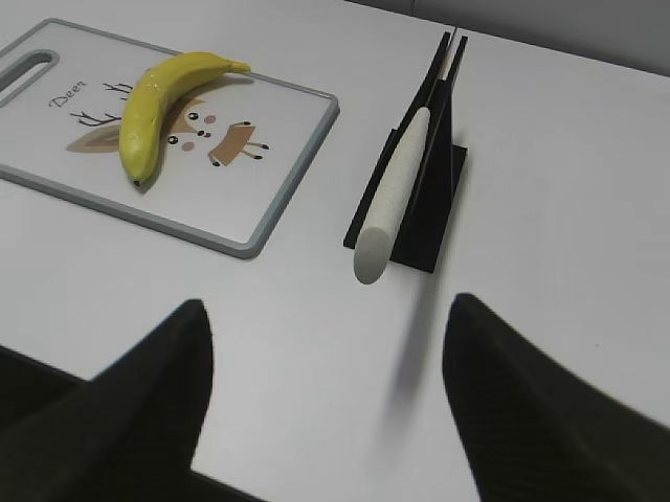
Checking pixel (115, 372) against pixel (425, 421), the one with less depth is pixel (115, 372).
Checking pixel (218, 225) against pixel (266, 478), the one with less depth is pixel (266, 478).
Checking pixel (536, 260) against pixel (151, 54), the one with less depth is pixel (536, 260).
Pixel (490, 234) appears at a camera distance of 44.2 centimeters.
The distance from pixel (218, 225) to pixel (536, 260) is 26.5 centimeters.
